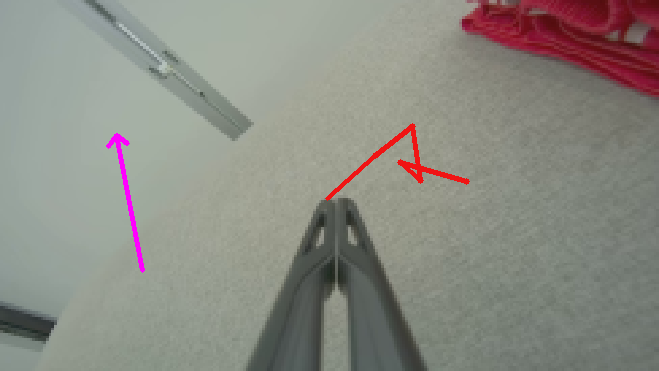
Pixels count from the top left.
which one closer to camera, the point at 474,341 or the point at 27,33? the point at 474,341
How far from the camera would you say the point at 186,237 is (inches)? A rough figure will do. 13 inches
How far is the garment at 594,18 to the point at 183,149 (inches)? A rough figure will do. 32 inches
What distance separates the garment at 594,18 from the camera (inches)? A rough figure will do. 5 inches
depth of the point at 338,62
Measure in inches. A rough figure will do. 14 inches
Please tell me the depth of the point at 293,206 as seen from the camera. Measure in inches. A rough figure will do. 10 inches
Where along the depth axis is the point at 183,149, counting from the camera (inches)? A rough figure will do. 31 inches
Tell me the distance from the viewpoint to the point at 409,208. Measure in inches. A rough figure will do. 7 inches
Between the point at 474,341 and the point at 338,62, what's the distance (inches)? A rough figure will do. 13 inches
